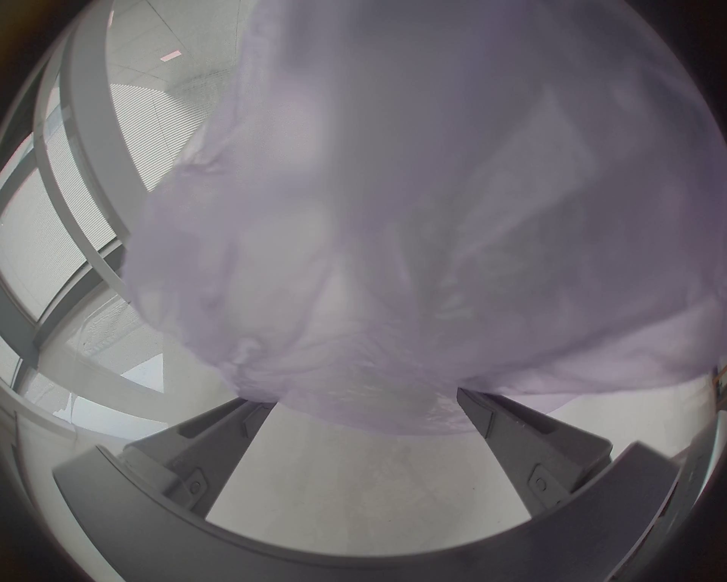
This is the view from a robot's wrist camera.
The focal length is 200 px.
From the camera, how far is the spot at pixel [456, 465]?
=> 14.1 cm
